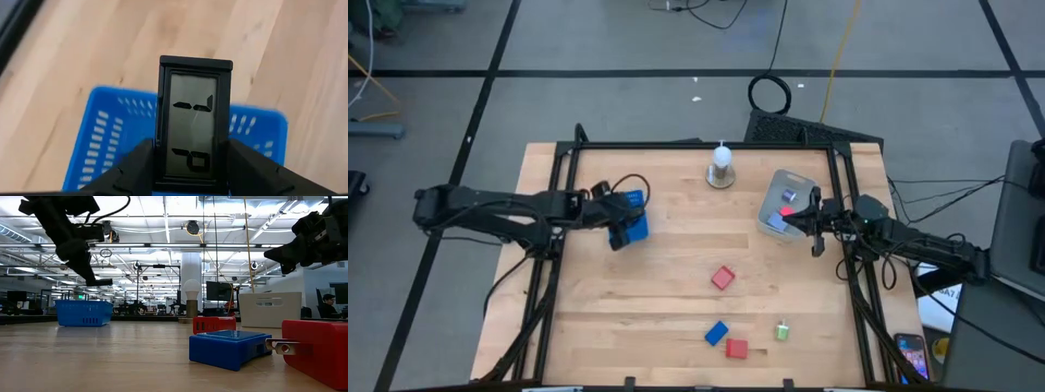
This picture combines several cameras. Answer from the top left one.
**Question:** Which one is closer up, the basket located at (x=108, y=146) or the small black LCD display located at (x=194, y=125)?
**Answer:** the small black LCD display

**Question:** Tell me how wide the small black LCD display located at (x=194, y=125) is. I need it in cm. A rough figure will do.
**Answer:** about 3 centimeters

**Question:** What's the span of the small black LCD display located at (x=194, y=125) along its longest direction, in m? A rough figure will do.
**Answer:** about 0.06 meters

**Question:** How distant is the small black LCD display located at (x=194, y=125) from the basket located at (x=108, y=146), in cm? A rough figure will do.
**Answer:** about 14 centimeters

